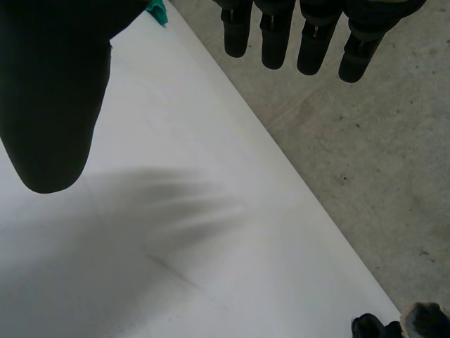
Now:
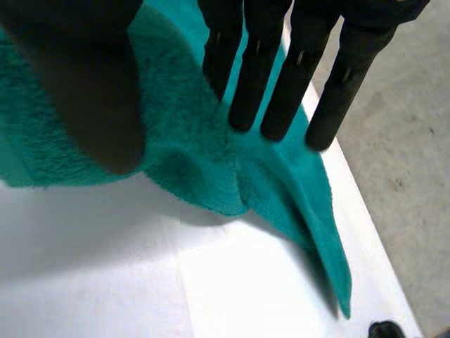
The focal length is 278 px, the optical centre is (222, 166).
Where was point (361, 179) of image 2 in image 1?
[310, 181]
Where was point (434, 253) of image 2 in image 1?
[389, 233]
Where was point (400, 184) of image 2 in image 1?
[345, 178]
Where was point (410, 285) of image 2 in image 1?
[377, 268]
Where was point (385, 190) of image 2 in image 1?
[334, 187]
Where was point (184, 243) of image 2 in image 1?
[153, 315]
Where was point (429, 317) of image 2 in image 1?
[400, 292]
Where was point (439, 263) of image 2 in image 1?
[394, 240]
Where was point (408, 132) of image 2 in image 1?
[339, 131]
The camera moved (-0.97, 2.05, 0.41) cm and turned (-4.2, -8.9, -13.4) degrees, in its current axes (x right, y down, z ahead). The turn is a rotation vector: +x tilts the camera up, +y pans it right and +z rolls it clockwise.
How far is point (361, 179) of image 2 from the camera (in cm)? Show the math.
In image 1: (310, 181)
Lens distortion: small
Without the rotation = (310, 181) rotated by (4.2, 8.9, 13.4) degrees = (356, 187)
Shift in y = 187 - 179 = 8 px, too small to triangulate
Estimated depth ~ 61.0 cm
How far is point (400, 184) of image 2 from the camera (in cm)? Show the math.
In image 1: (345, 178)
Lens distortion: small
Without the rotation = (345, 178) rotated by (4.2, 8.9, 13.4) degrees = (395, 194)
Shift in y = 194 - 184 = 10 px
Pixels from centre = 194 - 166 = 28 px
Depth = (focal length * move down - pixels from centre * move ahead) / shift = (278 * 2.05 - 28 * 0.41) / 10 = (569.9 - 11.48) / 10 = 558.42 / 10 = 55.8 cm
